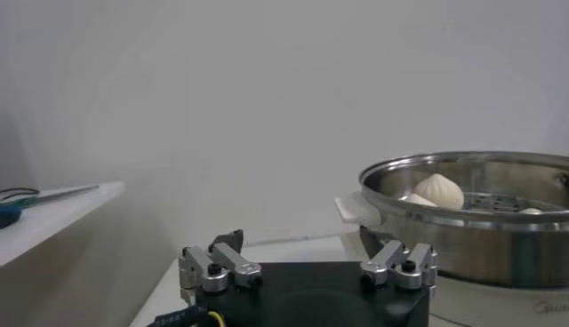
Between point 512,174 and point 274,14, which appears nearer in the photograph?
point 512,174

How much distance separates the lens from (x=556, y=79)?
0.675 metres

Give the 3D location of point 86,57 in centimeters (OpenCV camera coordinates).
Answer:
(-43.9, -23.8, 63.2)

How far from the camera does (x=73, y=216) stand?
442mm

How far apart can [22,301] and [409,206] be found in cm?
97.1

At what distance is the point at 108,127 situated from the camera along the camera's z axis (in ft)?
2.180

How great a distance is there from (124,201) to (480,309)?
721 millimetres

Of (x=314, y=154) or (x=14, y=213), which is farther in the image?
(x=314, y=154)

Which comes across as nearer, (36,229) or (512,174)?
(36,229)

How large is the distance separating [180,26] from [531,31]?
781mm

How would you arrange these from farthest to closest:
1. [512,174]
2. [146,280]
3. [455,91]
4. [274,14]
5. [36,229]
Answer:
[146,280]
[455,91]
[274,14]
[512,174]
[36,229]

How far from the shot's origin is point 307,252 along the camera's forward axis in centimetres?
66.7

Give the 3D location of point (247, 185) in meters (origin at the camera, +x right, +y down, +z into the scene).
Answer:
(-0.095, 0.045, 0.703)

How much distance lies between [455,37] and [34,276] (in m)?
1.170

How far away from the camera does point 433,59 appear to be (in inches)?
25.84

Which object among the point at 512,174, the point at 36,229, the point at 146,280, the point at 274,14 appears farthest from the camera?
the point at 146,280

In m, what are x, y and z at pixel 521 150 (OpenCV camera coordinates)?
(0.575, -0.039, 0.710)

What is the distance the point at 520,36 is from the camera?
0.653 m

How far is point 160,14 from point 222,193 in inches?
16.34

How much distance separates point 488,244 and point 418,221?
0.203ft

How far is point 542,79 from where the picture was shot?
67.4 cm

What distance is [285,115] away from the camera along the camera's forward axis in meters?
0.672

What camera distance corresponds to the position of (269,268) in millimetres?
181
